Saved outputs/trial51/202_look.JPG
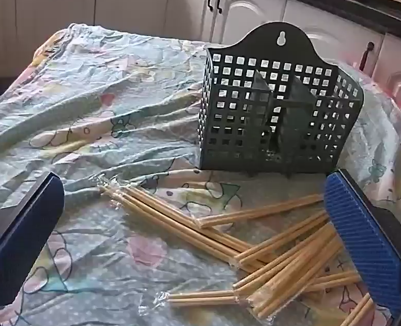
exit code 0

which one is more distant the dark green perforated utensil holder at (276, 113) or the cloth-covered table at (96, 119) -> The cloth-covered table, I'd say.
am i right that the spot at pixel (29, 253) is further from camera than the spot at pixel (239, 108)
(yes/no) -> no
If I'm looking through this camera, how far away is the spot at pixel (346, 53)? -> It's 83.9 cm away.
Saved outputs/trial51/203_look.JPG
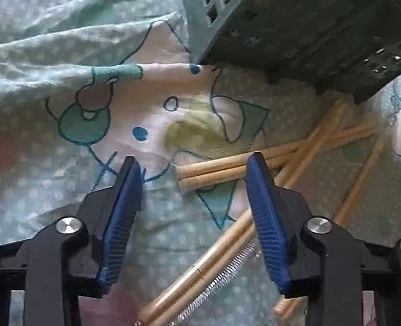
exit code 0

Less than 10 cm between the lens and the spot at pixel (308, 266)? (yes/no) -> yes
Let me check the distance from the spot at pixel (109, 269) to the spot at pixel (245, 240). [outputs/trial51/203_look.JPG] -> approx 7.9 cm
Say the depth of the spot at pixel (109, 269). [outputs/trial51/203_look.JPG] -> Somewhere near 7.7 cm.
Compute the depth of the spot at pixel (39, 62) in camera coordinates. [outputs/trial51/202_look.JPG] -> Approximately 51.4 cm.
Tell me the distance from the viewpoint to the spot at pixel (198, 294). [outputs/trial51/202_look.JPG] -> I'd say 23.1 cm.
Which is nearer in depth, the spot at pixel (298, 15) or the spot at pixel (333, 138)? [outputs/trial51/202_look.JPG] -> Looks like the spot at pixel (333, 138).
